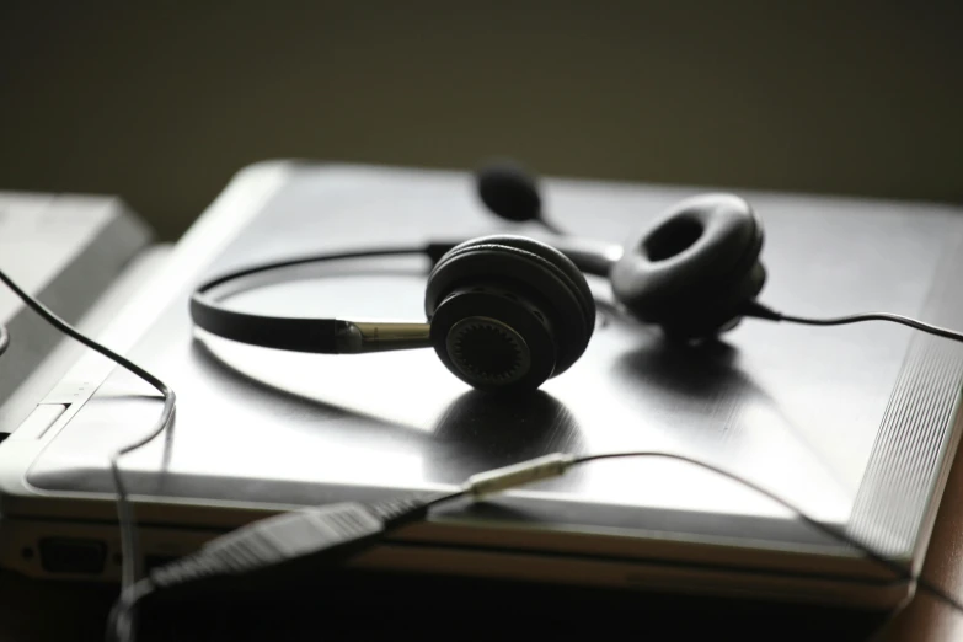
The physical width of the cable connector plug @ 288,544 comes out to 0.6 inches.
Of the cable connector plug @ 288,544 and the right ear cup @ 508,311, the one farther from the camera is the right ear cup.
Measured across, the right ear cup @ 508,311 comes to 2.0 inches.
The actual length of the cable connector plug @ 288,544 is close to 2.8 inches.
